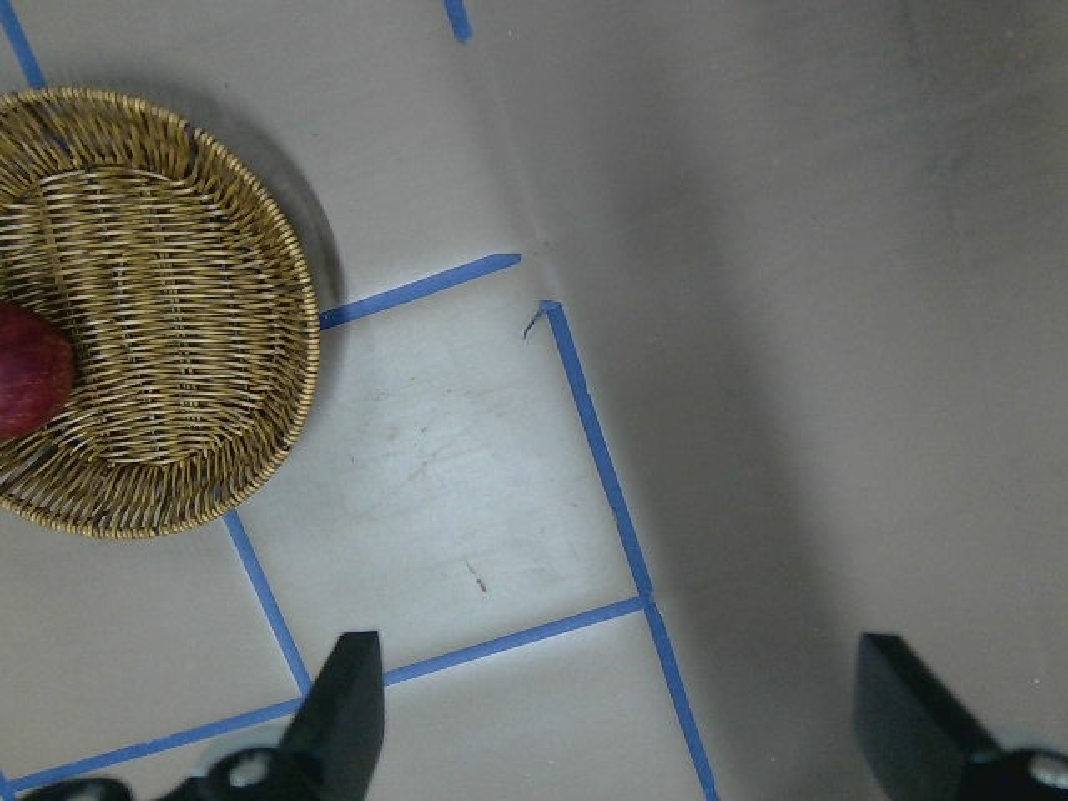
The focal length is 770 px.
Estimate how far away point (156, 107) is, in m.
0.398
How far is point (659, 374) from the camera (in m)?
0.464
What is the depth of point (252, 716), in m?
0.513
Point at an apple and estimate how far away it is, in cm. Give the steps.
Position in the image: (35, 349)
Opposite edges: (37, 316), (37, 428)
Span in the image = 428 - 316 = 112 px
Actual span ~ 6.1 cm
Depth = focal length * actual span / span in the image = 770 * 6.1 / 112 = 41.9 cm
